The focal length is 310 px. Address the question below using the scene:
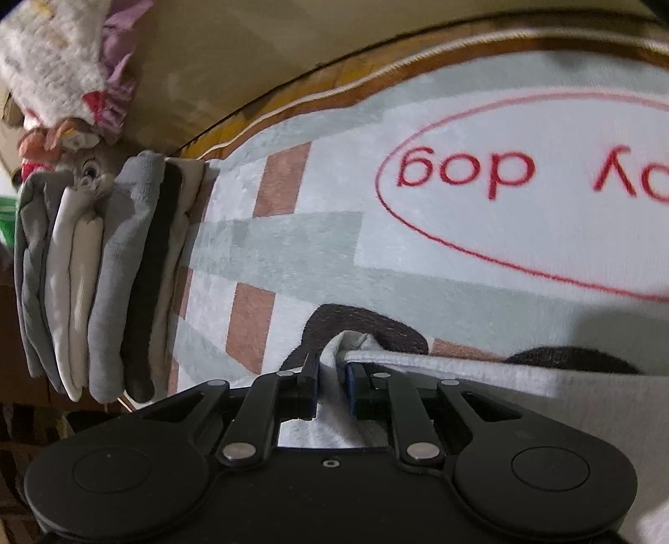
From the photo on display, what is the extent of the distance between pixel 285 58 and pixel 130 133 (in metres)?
0.494

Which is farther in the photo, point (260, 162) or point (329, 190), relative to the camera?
point (260, 162)

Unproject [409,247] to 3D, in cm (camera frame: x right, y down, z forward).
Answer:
(4.1, -2.3, 15.9)

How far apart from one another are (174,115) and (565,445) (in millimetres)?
603

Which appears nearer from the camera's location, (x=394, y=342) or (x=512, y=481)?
(x=512, y=481)

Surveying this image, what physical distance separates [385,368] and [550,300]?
78 millimetres

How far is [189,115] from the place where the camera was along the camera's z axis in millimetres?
423

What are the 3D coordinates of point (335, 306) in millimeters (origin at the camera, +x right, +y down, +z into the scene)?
(3, 10, 191)

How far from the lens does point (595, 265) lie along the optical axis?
0.298 feet

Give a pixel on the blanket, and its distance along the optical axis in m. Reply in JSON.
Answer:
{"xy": [480, 104], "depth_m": 0.134}

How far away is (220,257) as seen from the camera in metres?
0.326

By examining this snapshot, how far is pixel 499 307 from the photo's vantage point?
0.396 ft

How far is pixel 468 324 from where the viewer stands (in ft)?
0.428

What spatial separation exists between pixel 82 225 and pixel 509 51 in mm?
471

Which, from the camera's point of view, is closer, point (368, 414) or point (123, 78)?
point (368, 414)

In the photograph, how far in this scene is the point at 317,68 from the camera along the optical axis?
26.0cm

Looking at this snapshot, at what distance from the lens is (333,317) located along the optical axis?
0.192 m

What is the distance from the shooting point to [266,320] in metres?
0.243
